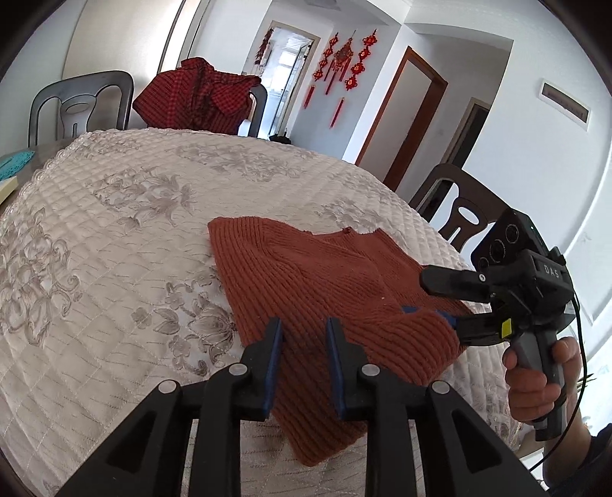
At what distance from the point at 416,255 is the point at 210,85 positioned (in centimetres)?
75.9

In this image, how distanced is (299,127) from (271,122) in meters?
0.648

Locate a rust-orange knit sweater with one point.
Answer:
(318, 291)

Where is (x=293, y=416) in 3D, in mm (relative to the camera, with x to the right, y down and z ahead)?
(-4, 75, 97)

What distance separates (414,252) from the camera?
0.325 meters

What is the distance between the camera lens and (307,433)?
92mm

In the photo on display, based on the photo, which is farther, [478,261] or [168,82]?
[168,82]

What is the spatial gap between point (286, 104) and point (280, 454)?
3.535m

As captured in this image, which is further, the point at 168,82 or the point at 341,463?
the point at 168,82

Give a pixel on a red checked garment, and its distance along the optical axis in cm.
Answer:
[199, 96], 54.3 cm

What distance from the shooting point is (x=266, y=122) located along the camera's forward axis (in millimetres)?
3109

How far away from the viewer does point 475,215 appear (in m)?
0.543

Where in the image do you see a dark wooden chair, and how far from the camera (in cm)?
(459, 214), 57.9 cm

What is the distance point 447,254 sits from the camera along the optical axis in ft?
1.263

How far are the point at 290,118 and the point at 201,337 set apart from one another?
3364 millimetres

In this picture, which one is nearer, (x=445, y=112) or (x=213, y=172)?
(x=213, y=172)

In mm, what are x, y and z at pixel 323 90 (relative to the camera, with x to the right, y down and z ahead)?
(255, -2053, 2244)

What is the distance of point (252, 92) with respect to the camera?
0.652 metres

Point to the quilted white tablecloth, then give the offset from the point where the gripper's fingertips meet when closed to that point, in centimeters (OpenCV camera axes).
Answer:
(115, 245), offset (-16.0, -5.0, 2.5)

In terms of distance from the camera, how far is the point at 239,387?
0.230 feet

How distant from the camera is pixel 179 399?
62mm
